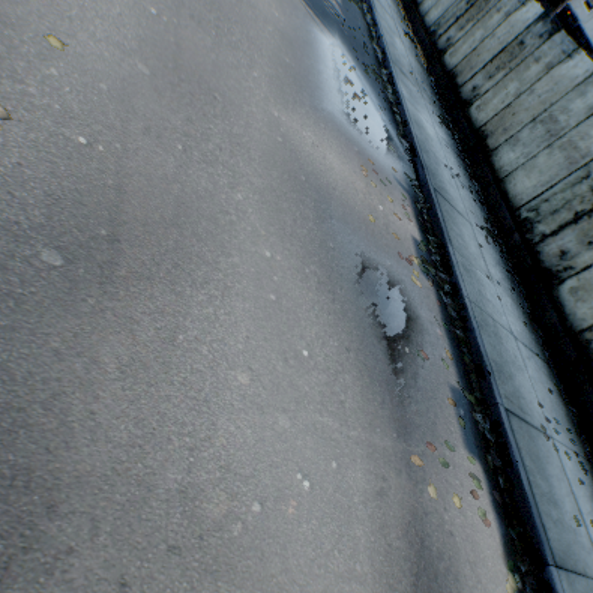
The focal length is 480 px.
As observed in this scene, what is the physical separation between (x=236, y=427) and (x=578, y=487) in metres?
5.67

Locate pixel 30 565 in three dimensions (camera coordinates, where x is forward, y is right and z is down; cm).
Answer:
(194, -110, 112)

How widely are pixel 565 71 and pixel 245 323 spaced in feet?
40.7

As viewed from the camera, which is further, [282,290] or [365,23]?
[365,23]

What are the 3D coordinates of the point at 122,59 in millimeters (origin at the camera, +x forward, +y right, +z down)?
(4496, -1545, -2091)

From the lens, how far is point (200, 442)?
9.29ft

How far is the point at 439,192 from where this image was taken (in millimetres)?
9372

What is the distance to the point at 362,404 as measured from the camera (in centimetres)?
420

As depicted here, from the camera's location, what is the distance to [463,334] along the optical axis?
22.3 feet

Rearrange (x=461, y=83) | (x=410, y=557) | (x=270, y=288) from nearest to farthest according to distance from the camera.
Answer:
1. (x=410, y=557)
2. (x=270, y=288)
3. (x=461, y=83)

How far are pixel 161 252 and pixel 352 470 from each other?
2173 millimetres

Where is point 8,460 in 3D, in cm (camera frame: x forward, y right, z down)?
(210, -127, 73)

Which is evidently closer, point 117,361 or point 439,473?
point 117,361

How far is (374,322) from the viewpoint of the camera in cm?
519

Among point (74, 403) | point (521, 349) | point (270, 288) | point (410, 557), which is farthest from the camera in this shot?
point (521, 349)

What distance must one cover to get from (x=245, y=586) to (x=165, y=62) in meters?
4.75

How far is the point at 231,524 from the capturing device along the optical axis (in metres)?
2.67

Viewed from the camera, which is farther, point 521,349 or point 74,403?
point 521,349

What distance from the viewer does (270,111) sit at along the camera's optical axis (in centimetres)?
623

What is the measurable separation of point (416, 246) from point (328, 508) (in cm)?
502

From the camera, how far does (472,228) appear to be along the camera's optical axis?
977 cm

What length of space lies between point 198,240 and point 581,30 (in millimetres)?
38912

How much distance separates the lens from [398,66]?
13453 millimetres
